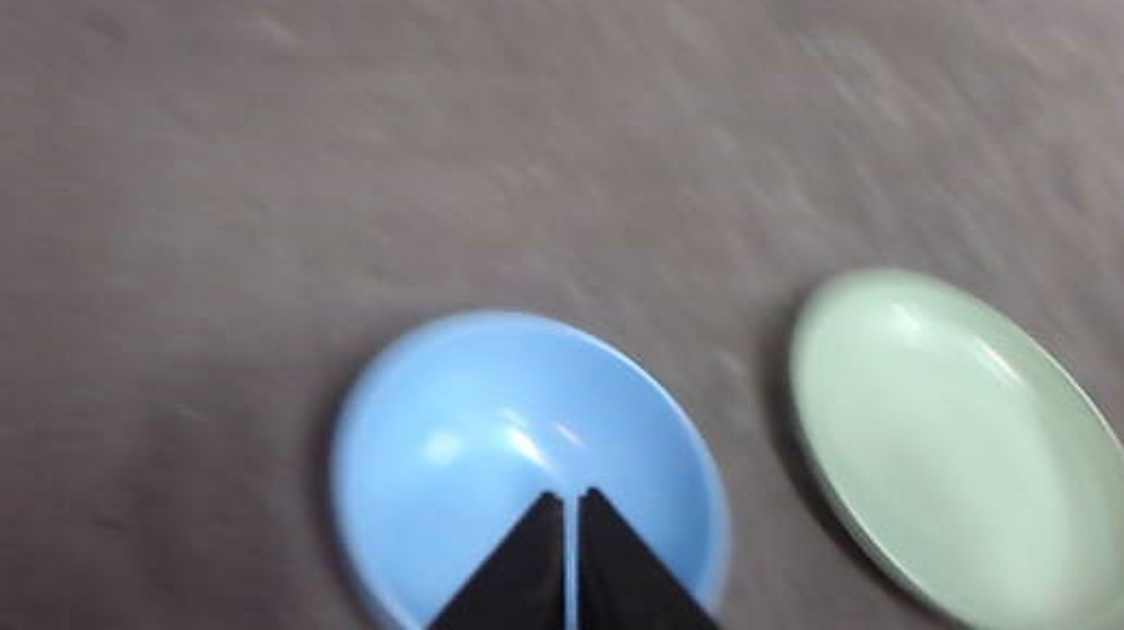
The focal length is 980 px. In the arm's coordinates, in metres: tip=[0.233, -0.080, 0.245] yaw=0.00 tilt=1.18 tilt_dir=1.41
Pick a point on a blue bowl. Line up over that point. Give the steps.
Blue bowl: at (514, 457)
Where the gripper would land: below the image
Gap right in the image ≈ 0.050 m
Gap up in the image ≈ 0.156 m
Image right, in the arm's axes = (cos(yaw), sin(yaw)) = (cos(0.00), sin(0.00)) = (1.000, 0.000)
Image up, in the arm's axes = (-sin(yaw), cos(yaw)) = (0.000, 1.000)
Move = gap right * image right + gap up * image up = 0.050 * (1.000, 0.000) + 0.156 * (0.000, 1.000) = (0.050, 0.156) m
New position = tip + move = (0.233, -0.080) + (0.050, 0.156) = (0.283, 0.076) m
Length of the move = sqrt(0.050^2 + 0.156^2) = 0.164 m
Already lined up (within 0.02 m)? 0.164 >= 0.02, so no
